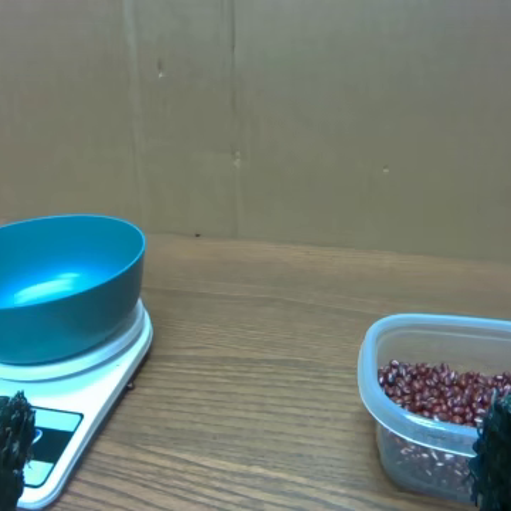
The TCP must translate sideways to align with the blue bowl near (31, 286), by 8.6 inches left.
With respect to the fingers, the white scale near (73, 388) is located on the left.
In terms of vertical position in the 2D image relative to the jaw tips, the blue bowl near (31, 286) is further up.
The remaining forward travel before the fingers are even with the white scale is 7.7 inches.
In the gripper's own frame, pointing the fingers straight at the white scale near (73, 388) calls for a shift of 5.5 inches left and 6.4 inches down.
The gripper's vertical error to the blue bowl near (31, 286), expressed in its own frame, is 5.4 inches down.
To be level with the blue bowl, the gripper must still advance 12.1 inches.
